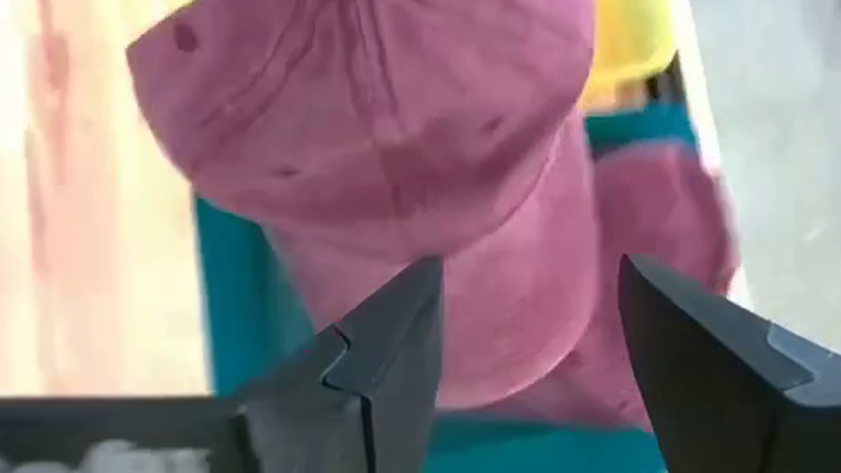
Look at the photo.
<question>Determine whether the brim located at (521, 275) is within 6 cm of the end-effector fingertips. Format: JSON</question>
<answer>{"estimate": false}</answer>
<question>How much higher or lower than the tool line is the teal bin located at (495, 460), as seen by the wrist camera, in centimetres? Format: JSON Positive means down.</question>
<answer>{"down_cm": 18.5}</answer>
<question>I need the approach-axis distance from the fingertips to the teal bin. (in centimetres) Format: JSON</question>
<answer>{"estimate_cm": 13.5}</answer>
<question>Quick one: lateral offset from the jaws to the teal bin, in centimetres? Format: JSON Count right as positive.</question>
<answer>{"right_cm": -0.8}</answer>
